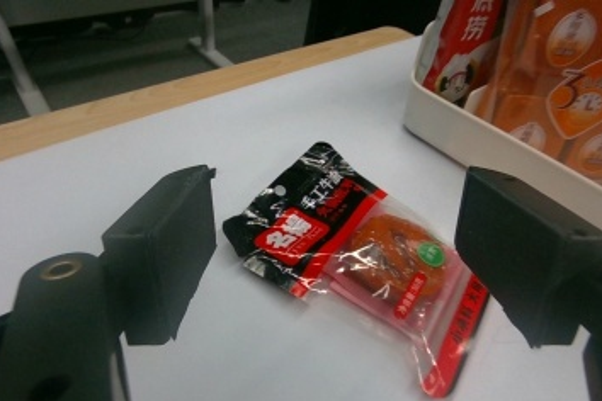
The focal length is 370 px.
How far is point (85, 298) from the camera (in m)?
0.060
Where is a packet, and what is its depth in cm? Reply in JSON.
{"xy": [323, 235], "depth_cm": 23.5}
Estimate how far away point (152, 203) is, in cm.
8.2
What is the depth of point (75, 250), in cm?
21.8
